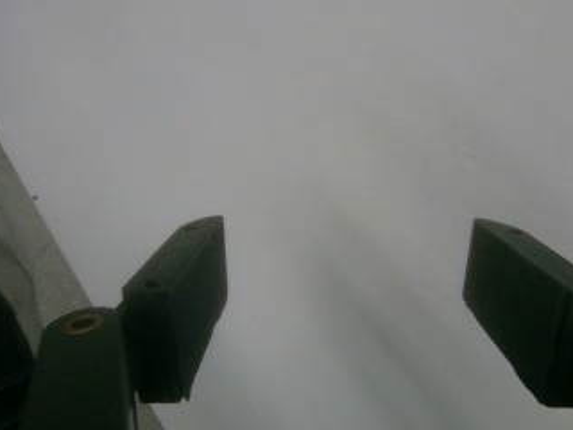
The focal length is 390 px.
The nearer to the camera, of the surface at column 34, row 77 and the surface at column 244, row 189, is the surface at column 244, row 189.
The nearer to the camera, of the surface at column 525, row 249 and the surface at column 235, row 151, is the surface at column 525, row 249.
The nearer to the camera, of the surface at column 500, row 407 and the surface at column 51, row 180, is the surface at column 500, row 407.
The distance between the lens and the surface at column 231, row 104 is 20.3 centimeters.
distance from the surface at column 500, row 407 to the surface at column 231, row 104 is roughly 18.0 centimeters
